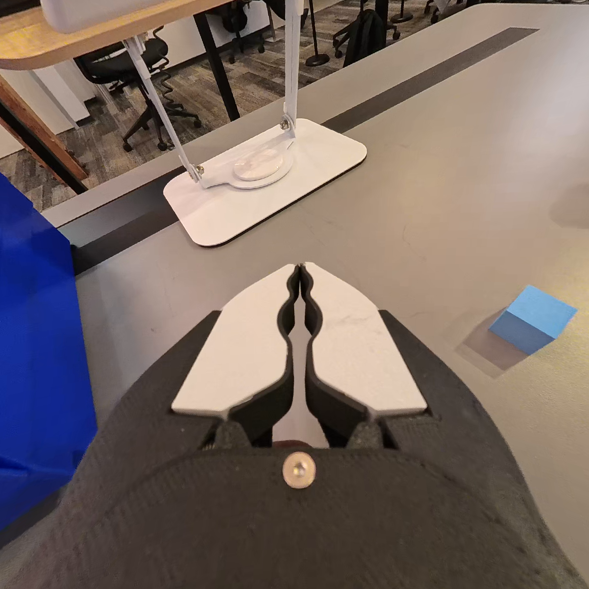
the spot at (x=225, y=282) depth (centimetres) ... 23.6
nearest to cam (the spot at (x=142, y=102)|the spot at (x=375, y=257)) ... spot at (x=375, y=257)
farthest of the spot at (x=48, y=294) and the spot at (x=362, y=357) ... spot at (x=48, y=294)
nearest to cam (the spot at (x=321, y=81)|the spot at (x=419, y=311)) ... spot at (x=419, y=311)
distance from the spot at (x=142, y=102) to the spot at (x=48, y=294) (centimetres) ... 373.1
